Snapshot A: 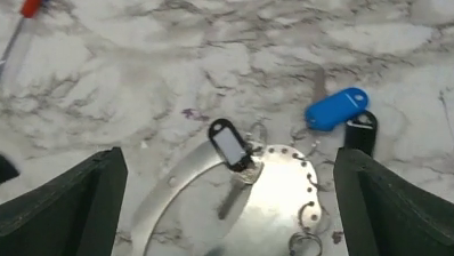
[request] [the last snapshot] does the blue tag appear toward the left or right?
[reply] right
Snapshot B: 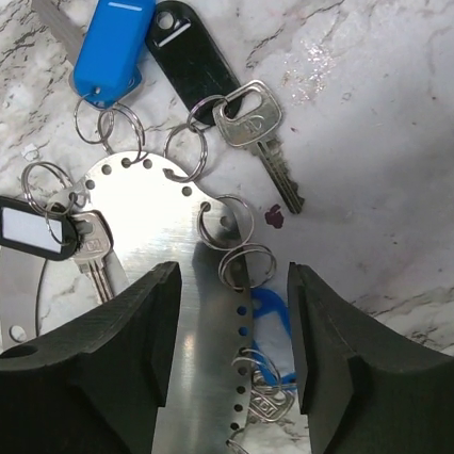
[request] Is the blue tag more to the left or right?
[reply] left
